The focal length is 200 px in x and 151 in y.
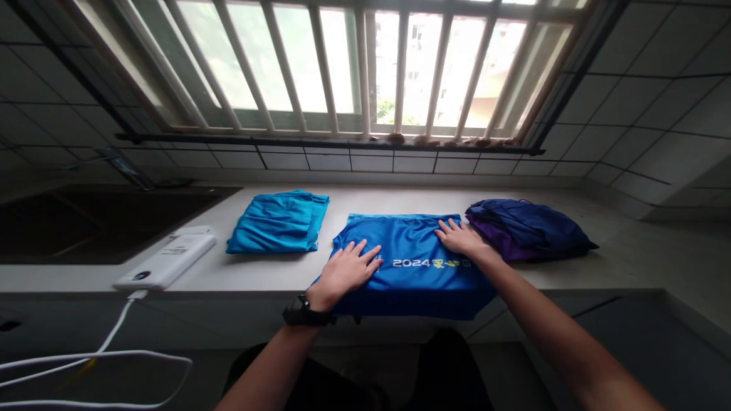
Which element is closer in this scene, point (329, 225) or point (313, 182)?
point (329, 225)

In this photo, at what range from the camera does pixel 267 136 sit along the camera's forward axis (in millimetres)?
696

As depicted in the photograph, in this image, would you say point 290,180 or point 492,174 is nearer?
point 492,174

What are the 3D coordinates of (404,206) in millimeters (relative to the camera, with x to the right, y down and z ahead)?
(140, 3, 680)

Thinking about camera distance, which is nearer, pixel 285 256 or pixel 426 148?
pixel 285 256

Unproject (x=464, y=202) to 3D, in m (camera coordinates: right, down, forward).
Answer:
(0.353, -0.014, 0.660)

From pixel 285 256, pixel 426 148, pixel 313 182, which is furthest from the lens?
pixel 313 182

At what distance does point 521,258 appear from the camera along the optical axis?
36.3 cm

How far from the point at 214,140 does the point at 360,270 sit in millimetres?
731

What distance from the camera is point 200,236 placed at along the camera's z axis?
475 millimetres

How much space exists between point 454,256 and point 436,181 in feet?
1.462

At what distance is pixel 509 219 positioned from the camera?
402 mm

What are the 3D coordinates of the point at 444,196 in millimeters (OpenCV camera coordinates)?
(295, -44, 703)

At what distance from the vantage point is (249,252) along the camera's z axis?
0.431 meters

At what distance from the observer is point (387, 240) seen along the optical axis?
0.453 meters

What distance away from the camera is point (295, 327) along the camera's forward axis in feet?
0.837

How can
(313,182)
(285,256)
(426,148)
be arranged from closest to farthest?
(285,256) → (426,148) → (313,182)

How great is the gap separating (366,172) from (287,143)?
272mm

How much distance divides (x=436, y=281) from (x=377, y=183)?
54.4cm

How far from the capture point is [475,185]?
0.732 m

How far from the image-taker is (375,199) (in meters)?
0.720

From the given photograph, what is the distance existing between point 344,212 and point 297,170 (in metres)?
0.284

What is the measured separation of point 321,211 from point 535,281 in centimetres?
51.0
